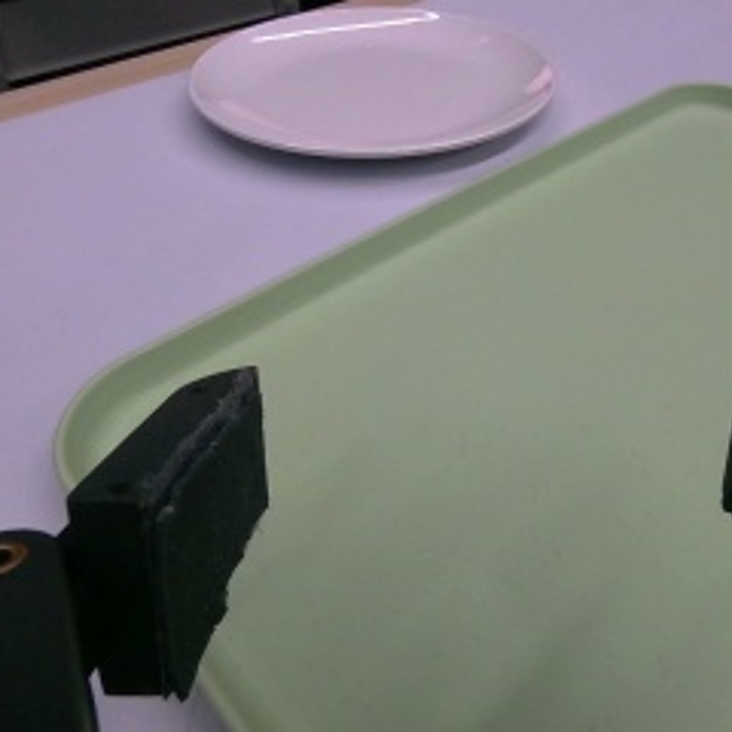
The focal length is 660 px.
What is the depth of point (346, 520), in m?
0.187
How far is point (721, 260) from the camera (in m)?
0.277
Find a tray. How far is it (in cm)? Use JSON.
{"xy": [648, 379], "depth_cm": 22.8}
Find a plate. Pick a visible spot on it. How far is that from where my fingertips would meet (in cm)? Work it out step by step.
Where the fingertips would meet: pixel (495, 410), depth ≈ 11.4 cm
Plate: pixel (373, 80), depth ≈ 39.1 cm
Ahead = object depth − fingertip depth = 39.1 − 11.4 = 27.7 cm
Right of the fingertips ≈ -4.9 cm
Down from the fingertips ≈ -17.6 cm
Total distance = √(ahead² + right² + down²) = √(27.7² + (-4.9)² + (-17.6)²) = 33.2 cm
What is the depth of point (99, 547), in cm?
6.6
